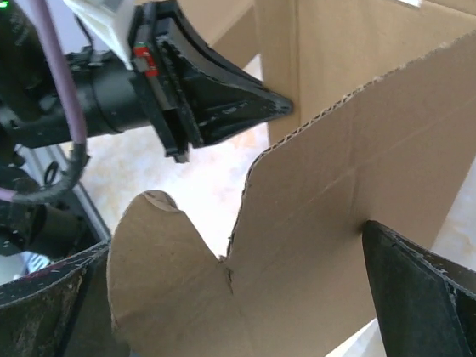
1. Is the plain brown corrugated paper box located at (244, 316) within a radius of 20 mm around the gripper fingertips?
no
